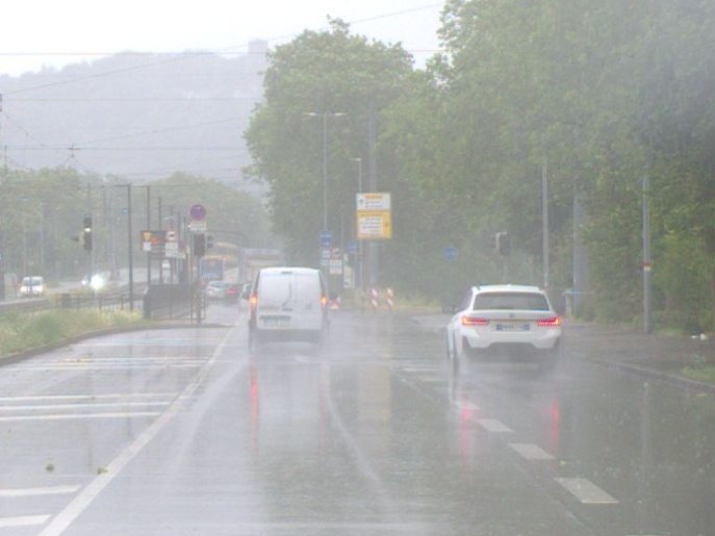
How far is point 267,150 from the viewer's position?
151 ft

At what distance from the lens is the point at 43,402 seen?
4603cm

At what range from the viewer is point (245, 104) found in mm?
46096

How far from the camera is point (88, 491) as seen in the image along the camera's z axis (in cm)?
4612

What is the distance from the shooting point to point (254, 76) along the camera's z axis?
1817 inches

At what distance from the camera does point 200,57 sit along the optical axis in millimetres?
45979
